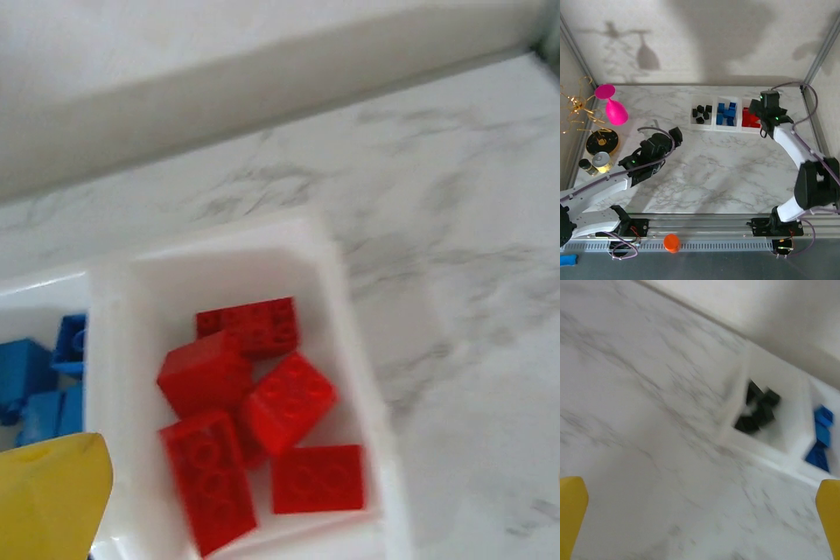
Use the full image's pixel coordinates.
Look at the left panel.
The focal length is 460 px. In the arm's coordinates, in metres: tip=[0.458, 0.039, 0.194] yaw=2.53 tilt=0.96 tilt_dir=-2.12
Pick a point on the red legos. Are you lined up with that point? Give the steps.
Red legos: pixel (252, 396)
Where the gripper would land if lowered vertically: (363, 512)
Error right in the image ≈ -0.056 m
Error up in the image ≈ 0.054 m
Image right, in the arm's axes = (cos(yaw), sin(yaw)) = (cos(2.53), sin(2.53)) = (-0.819, 0.574)
Image up, in the arm's axes = (-sin(yaw), cos(yaw)) = (-0.574, -0.819)
Move = error right · image right + error up · image up = -0.056 · (-0.819, 0.574) + 0.054 · (-0.574, -0.819) = (0.015, -0.076) m
Target = tip + move = (0.458, 0.039) + (0.015, -0.076) = (0.473, -0.037) m
Length of the move = √(0.015² + (-0.076)²) = 0.077 m
Lined up (within 0.02 m)? 0.077 ≥ 0.02, so no
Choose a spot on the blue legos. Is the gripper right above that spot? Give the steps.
Blue legos: pixel (13, 379)
Where the gripper would land if lowered vertically: (363, 512)
Error right in the image ≈ -0.202 m
Error up in the image ≈ 0.068 m
Image right, in the arm's axes = (cos(yaw), sin(yaw)) = (cos(2.53), sin(2.53)) = (-0.819, 0.574)
Image up, in the arm's axes = (-sin(yaw), cos(yaw)) = (-0.574, -0.819)
Move = error right · image right + error up · image up = -0.202 · (-0.819, 0.574) + 0.068 · (-0.574, -0.819) = (0.126, -0.172) m
Target = tip + move = (0.458, 0.039) + (0.126, -0.172) = (0.584, -0.133) m
Length of the move = √(0.126² + (-0.172)²) = 0.213 m
Lined up (within 0.02 m)? 0.213 ≥ 0.02, so no
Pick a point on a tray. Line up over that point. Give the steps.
Tray: pixel (351, 339)
Where the gripper would land if lowered vertically: (363, 512)
Error right in the image ≈ -0.003 m
Error up in the image ≈ 0.072 m
Image right, in the arm's axes = (cos(yaw), sin(yaw)) = (cos(2.53), sin(2.53)) = (-0.819, 0.574)
Image up, in the arm's axes = (-sin(yaw), cos(yaw)) = (-0.574, -0.819)
Move = error right · image right + error up · image up = -0.003 · (-0.819, 0.574) + 0.072 · (-0.574, -0.819) = (-0.039, -0.061) m
Target = tip + move = (0.458, 0.039) + (-0.039, -0.061) = (0.419, -0.022) m
Length of the move = √((-0.039)² + (-0.061)²) = 0.072 m
Lined up before the move (within 0.02 m)? 0.072 ≥ 0.02, so no
